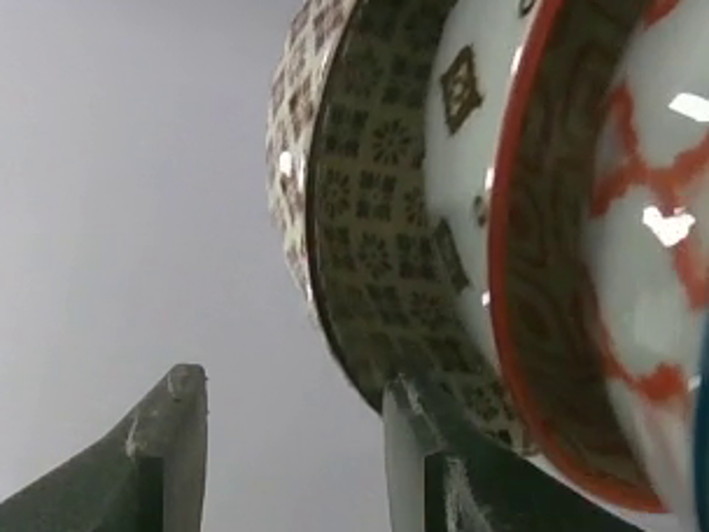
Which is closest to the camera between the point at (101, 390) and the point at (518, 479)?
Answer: The point at (518, 479) is closer.
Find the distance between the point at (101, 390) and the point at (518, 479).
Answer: About 0.797 metres, straight-line.
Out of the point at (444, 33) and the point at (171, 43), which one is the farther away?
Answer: Probably the point at (171, 43).
